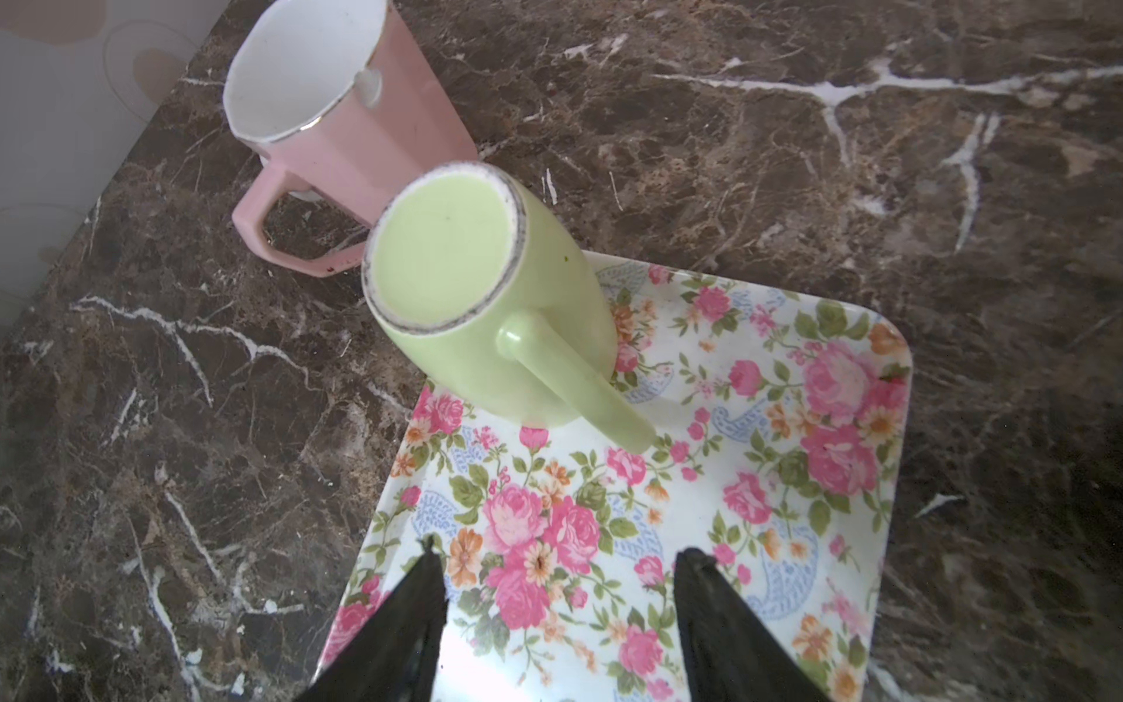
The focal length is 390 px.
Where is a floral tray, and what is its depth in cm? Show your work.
Position in the image: (766, 376)
Edges: (396, 458), (886, 536)
Span in the image = √((886 - 396)² + (536 - 458)²) = 496 px
Physical span ≈ 21.8 cm
Distance from the camera = focal length · physical span / span in the image = 390 · 21.8 / 496 = 17.1 cm
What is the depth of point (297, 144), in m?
0.154
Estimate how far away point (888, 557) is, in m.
0.156
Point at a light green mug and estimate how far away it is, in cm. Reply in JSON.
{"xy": [481, 291], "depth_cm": 11.3}
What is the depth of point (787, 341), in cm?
18.3
